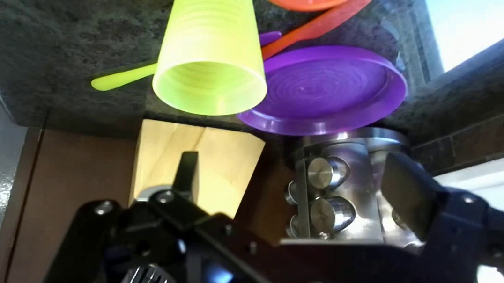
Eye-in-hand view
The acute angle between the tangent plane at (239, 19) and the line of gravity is 8 deg.
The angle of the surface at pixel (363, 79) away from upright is 89 deg.
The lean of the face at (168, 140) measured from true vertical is 1 deg.
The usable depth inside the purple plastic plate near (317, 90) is 2 cm.
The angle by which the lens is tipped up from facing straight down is 69 deg.
